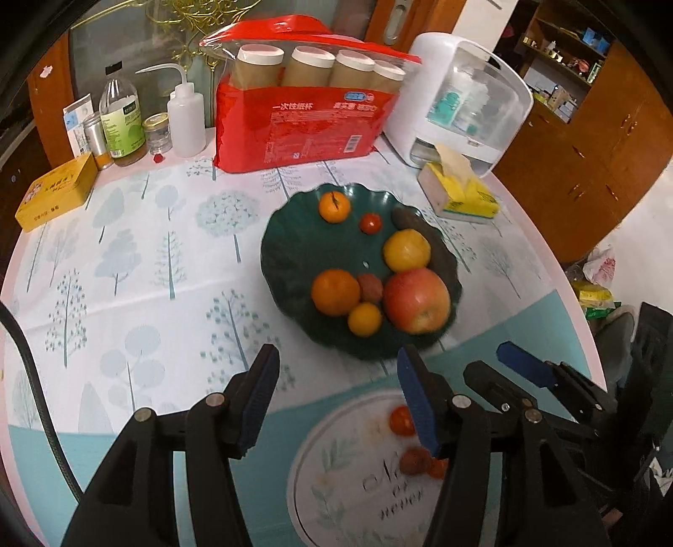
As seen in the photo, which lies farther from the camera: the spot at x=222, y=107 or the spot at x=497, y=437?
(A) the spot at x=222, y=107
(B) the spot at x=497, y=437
(A) the spot at x=222, y=107
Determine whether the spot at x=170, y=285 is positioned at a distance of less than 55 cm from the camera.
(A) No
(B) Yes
(B) Yes
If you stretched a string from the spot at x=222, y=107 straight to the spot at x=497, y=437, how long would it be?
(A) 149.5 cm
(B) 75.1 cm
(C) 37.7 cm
(C) 37.7 cm
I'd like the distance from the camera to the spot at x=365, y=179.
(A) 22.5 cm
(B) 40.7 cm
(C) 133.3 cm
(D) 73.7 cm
(B) 40.7 cm
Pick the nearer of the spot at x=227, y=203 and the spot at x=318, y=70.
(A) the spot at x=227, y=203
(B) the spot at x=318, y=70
(B) the spot at x=318, y=70
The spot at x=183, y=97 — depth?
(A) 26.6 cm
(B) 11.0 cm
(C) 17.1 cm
(A) 26.6 cm
